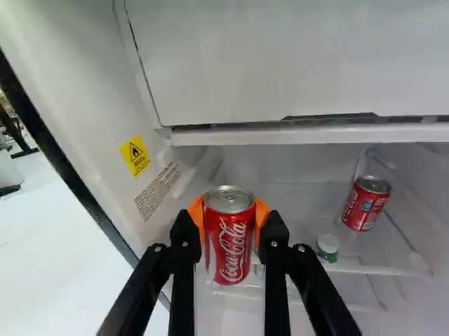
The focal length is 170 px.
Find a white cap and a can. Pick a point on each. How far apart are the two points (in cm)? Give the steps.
White cap: pixel (327, 241), depth ≈ 34.8 cm
Can: pixel (231, 241), depth ≈ 16.7 cm
Offset in the image plane ≈ 21.3 cm
Depth offset = 34.8 - 16.7 = 18.1 cm
Total distance = sqrt(offset in the image plane^2 + depth offset^2) = sqrt(21.3^2 + 18.1^2) = 28.0 cm
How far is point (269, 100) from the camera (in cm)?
14.8
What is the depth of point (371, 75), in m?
0.127
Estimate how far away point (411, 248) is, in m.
0.295
